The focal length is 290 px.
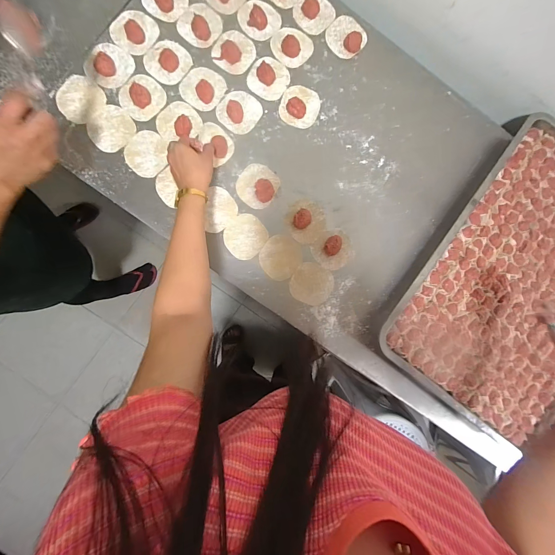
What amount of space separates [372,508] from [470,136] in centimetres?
72.1

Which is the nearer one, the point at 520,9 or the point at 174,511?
the point at 174,511

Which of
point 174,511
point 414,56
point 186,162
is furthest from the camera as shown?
point 414,56

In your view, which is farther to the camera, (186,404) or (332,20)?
(332,20)

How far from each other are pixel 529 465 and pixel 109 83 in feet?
2.888

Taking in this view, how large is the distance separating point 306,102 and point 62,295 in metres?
0.751

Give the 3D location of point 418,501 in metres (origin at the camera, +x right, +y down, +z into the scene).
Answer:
(0.109, 0.174, 0.224)

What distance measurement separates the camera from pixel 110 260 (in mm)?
1291

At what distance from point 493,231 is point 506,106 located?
295 millimetres

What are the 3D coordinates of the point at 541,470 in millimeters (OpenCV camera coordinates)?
(318, 233, 347)

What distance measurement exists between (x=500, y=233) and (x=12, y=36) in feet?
2.718

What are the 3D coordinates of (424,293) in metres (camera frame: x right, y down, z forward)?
(0.282, 0.031, 0.553)

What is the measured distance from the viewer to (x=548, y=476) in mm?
343

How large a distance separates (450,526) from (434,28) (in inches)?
31.08

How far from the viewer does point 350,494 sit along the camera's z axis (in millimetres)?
183

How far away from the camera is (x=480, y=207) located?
57.5 centimetres

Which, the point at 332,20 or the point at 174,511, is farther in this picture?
the point at 332,20

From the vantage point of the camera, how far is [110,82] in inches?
21.12

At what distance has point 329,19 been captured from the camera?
593mm

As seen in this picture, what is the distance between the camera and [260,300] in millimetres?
559

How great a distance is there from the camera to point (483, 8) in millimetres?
524

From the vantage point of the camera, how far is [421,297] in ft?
1.811

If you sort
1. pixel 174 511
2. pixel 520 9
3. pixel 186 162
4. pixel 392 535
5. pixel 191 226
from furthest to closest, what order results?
pixel 520 9
pixel 186 162
pixel 191 226
pixel 392 535
pixel 174 511
